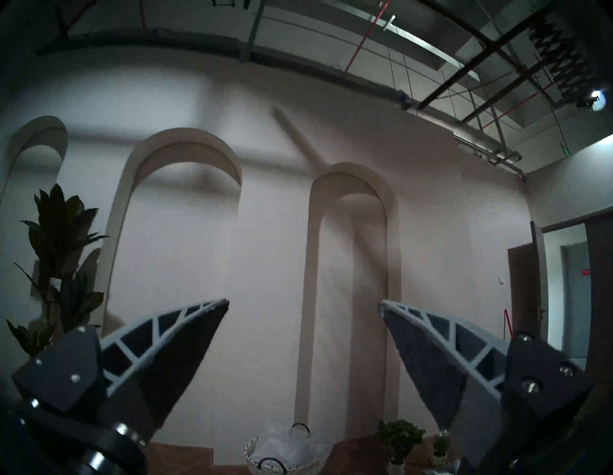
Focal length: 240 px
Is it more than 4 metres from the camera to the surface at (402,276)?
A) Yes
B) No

B

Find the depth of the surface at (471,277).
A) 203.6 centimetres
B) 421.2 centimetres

A

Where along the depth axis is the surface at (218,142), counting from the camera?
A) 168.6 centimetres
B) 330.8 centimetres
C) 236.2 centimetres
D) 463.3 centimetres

A

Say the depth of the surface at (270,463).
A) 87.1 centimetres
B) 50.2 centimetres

A

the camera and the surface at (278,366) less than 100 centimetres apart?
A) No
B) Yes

A

